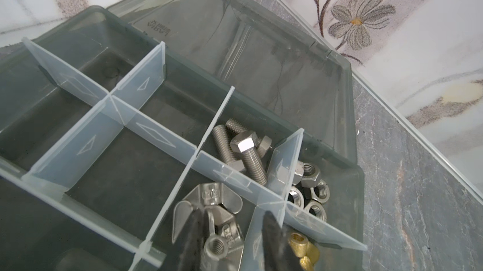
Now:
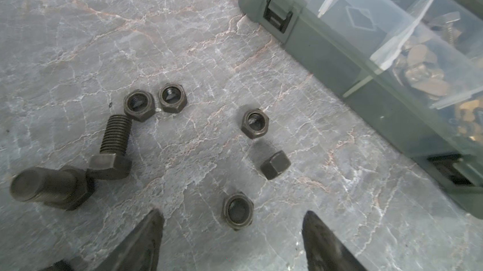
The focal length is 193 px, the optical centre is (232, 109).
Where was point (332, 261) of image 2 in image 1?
on the gripper
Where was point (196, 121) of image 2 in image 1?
out of view
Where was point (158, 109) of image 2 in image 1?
out of view
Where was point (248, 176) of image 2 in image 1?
out of view
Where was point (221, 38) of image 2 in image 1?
out of view
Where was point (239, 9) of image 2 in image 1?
out of view
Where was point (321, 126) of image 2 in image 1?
out of view
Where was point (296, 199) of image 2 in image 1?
out of view
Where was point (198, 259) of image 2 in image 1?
out of view
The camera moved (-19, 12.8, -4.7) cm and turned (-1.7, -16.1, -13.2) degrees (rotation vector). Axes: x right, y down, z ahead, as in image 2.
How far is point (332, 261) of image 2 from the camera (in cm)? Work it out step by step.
Same point in image 1: it moves with the camera, so can't triangulate
Depth: about 6.4 cm
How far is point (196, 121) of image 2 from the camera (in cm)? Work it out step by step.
Same point in image 1: out of view, so can't triangulate
Depth: about 16.3 cm
